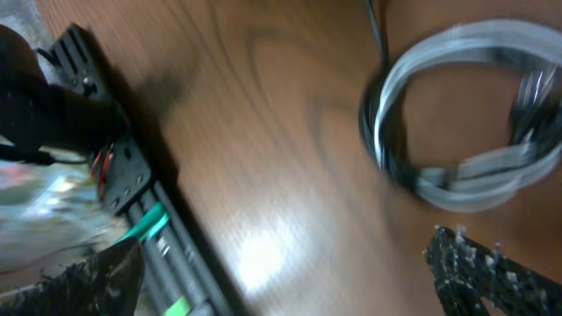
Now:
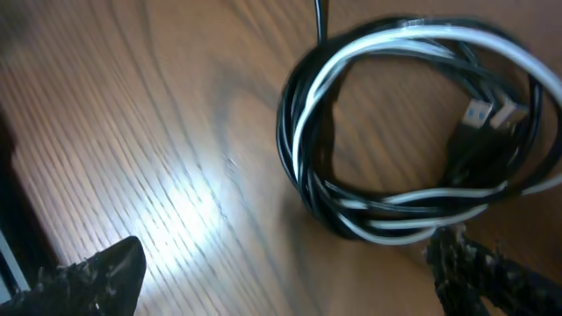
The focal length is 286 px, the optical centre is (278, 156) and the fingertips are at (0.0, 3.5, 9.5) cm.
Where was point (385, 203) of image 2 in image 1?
[461, 167]
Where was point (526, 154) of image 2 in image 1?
out of view
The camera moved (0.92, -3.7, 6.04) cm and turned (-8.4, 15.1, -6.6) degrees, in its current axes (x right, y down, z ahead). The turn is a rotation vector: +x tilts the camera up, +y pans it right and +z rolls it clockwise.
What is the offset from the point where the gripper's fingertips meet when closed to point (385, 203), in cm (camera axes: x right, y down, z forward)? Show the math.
In image 1: (461, 167)
Lens distortion: small
Corrected for the turn = (461, 167) rotated by (8.4, -15.1, 6.6) degrees = (369, 141)
Shift in y = 141 - 203 = -62 px
Pixels from centre = 141 - 156 = -15 px
Depth = (focal length * move down - pixels from centre * move ahead) / shift = (286 * (-3.7) - (-15) * 6.04) / (-62) = (-1058.2 - (-90.6)) / (-62) = -967.6 / (-62) = 15.6 cm
Right of the camera = (x - centre x) * depth / focal length = (385 - 278) * 15.6 / 286 = 5.8 cm
Down from the camera = (y - centre y) * depth / focal length = (203 - 156) * 15.6 / 286 = 2.6 cm
Offset = (right, down, depth) - fingertips = (5.8, 2.6, 15.6) - (0.0, 3.5, 9.5) = (5.8, -0.9, 6.1) cm
If I closed now, would that point be between the fingertips? no
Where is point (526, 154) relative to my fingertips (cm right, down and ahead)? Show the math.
In image 1: out of view, so can't triangulate
Depth by eye ~ 15.2 cm
Right of the camera ~ 13.4 cm
Down from the camera ~ -0.1 cm
Offset = (right, down, depth) - fingertips = (13.4, -0.1, 15.2) - (0.0, 3.5, 9.5) = (13.4, -3.6, 5.7) cm
If I closed now, would that point be between the fingertips? no
